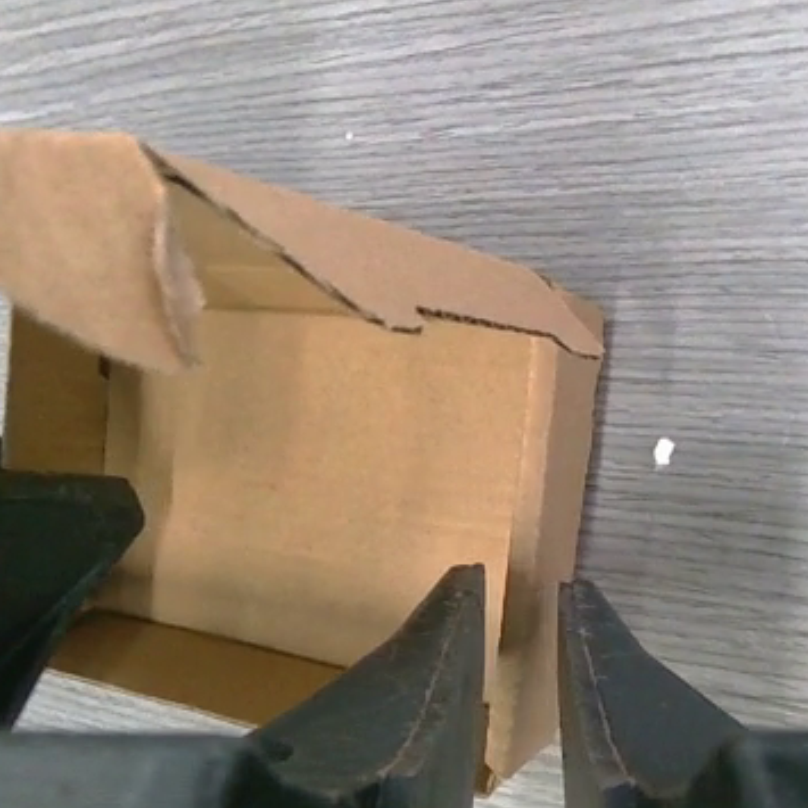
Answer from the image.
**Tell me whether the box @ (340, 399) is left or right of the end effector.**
left

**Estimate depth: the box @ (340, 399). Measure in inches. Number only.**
7.5

